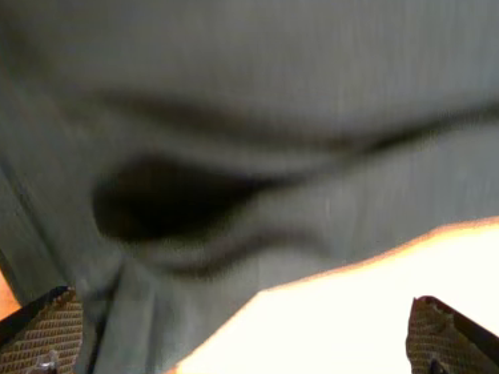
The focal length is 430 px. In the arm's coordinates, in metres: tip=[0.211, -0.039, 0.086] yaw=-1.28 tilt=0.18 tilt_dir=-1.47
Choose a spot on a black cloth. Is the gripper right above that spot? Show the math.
Black cloth: at (238, 96)
Where the gripper would land: (205, 130)
Gap right in the image: about 0.015 m
Gap up in the image: about 0.014 m
Image right, in the arm's axes = (cos(yaw), sin(yaw)) = (cos(-1.28), sin(-1.28)) = (0.287, -0.958)
Image up, in the arm's axes = (-sin(yaw), cos(yaw)) = (0.958, 0.287)
Move = gap right * image right + gap up * image up = 0.015 * (0.287, -0.958) + 0.014 * (0.958, 0.287) = (0.018, -0.010) m
Goal = tip + move = (0.211, -0.039) + (0.018, -0.010) = (0.229, -0.049) m
Distance to move = sqrt(0.018^2 + (-0.010)^2) = 0.021 m
Lined up (within 0.02 m)? 0.021 >= 0.02, so no
